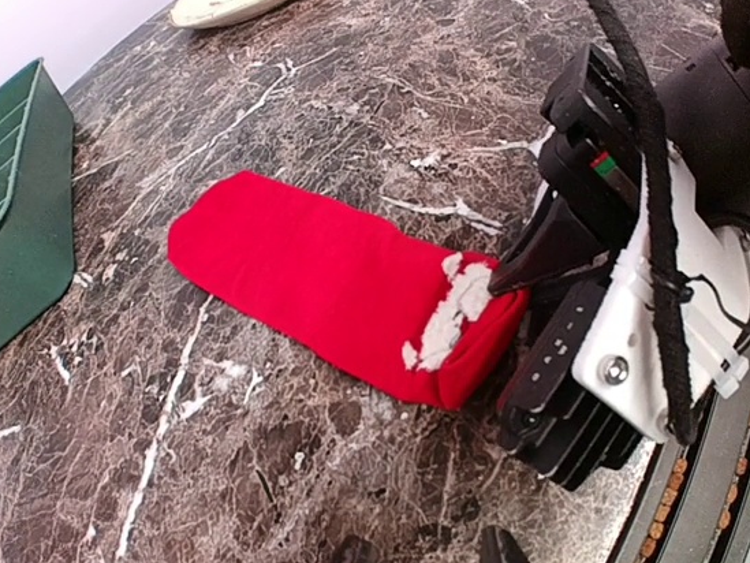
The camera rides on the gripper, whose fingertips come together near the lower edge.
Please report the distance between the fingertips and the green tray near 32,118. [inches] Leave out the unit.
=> 15.9
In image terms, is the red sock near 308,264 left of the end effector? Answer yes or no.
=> yes
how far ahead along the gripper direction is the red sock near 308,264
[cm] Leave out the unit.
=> 16.5
